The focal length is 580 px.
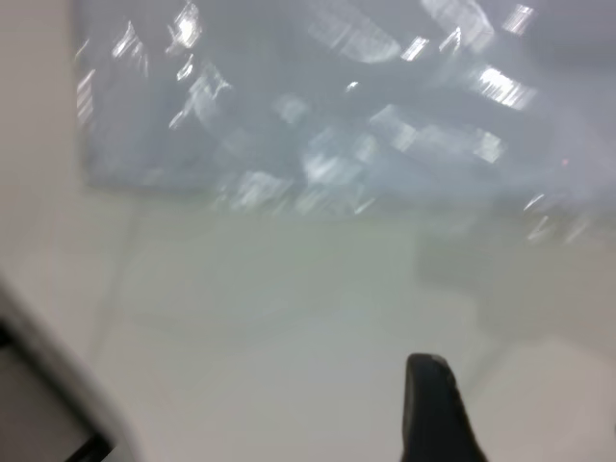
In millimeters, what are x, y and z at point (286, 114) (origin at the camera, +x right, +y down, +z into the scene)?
(-6, -46, 223)

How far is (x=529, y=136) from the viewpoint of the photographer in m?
0.198

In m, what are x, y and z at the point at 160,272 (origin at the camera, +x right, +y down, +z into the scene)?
(-0.064, 0.017, 0.263)

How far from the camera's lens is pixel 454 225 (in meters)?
0.215

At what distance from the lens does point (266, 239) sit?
0.792 ft

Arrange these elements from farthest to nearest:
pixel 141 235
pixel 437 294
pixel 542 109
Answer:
pixel 141 235 > pixel 437 294 > pixel 542 109

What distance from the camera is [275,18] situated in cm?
21.4

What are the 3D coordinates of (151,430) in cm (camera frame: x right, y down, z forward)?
(-7.4, 9.5, 28.9)

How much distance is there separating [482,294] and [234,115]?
117mm

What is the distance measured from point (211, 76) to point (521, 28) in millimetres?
113

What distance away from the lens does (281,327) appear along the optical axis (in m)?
0.250

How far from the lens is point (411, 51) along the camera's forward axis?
20.2 centimetres

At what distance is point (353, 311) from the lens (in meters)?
0.237

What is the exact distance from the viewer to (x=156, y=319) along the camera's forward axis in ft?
0.887

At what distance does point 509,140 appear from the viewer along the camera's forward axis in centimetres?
20.1

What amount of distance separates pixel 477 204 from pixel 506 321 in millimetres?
46

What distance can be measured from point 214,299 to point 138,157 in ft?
0.228

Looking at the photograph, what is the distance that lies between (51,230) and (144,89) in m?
0.086

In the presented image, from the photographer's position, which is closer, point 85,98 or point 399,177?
point 399,177

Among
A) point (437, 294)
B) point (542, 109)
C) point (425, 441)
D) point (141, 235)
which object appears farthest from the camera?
point (141, 235)

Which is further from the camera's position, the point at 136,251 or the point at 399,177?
the point at 136,251

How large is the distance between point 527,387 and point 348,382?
0.070 meters

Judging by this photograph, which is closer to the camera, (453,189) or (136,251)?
(453,189)
